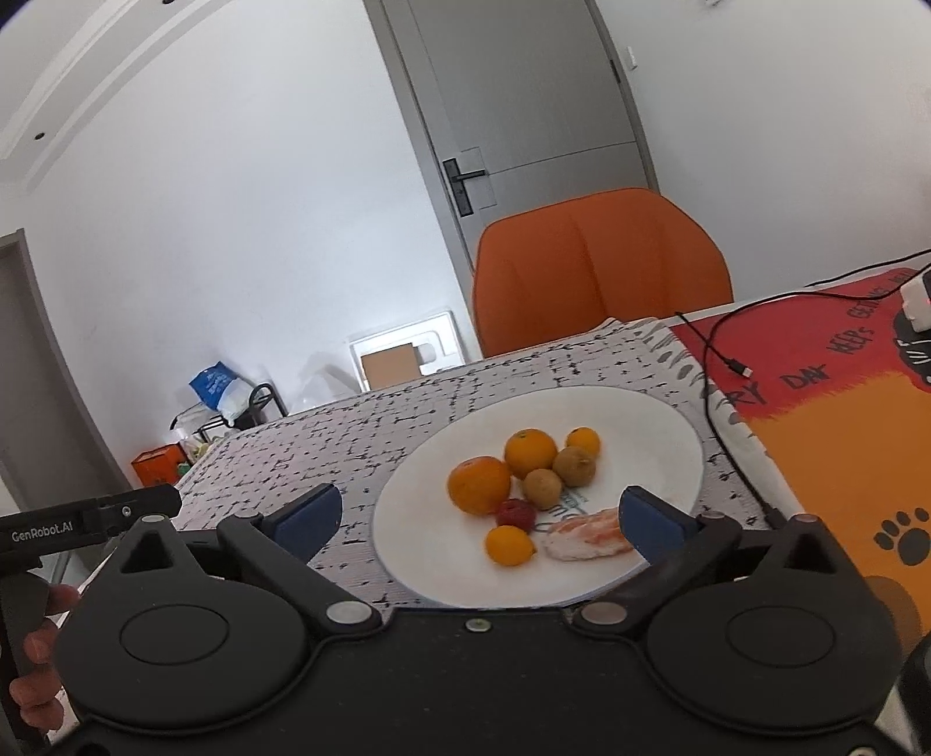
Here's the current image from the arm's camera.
would the small yellow citrus be more than 50 mm across
Yes or no?

No

how far apart the white plate near (640, 419) and the red fruit near (515, 514)
(Unit: millimeters) Roughly is fine.

Just about 107 mm.

Estimate depth: the small yellow citrus. (Unit: millimeters) Roughly is fine.

The small yellow citrus sits about 224 mm away.

